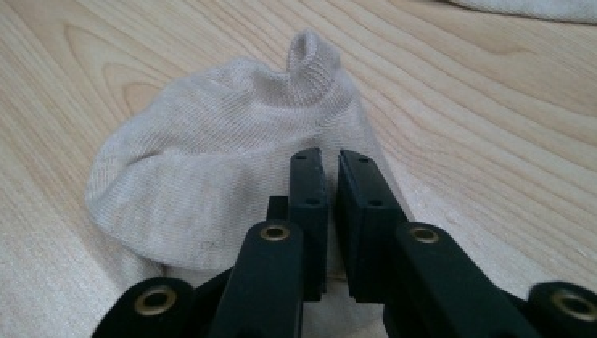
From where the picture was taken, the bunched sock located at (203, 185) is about 3.7 in away.
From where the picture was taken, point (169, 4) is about 6.2 in away.
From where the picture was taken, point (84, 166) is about 4.7 in away.
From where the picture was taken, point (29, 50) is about 5.6 in away.
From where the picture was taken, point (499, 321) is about 1.9 in away.
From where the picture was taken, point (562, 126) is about 5.1 in away.
